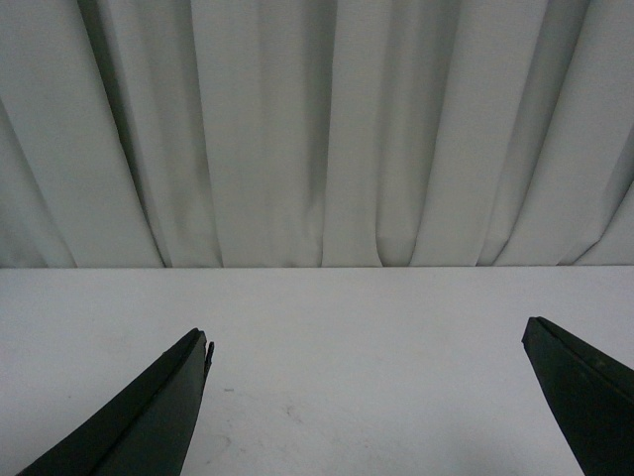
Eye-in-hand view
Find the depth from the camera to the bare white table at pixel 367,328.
46.9 centimetres
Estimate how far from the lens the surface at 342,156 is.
44.9 centimetres
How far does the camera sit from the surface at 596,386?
7.6 centimetres
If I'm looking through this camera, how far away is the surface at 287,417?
36.7 centimetres
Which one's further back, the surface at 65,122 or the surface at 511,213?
the surface at 511,213
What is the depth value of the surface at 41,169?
46.1 centimetres
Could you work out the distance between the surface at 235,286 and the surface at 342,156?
23.0 centimetres
